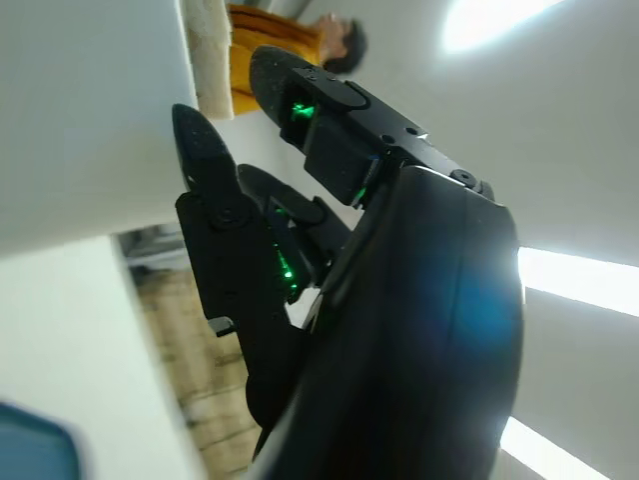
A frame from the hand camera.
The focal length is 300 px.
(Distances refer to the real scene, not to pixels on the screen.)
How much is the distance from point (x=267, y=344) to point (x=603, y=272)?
roughly 187.5 centimeters
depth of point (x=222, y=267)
roughly 7.3 centimeters
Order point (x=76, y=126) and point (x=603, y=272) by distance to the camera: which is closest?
point (x=76, y=126)
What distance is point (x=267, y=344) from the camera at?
roughly 6.9 centimeters
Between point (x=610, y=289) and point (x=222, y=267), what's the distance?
roughly 188.8 centimeters
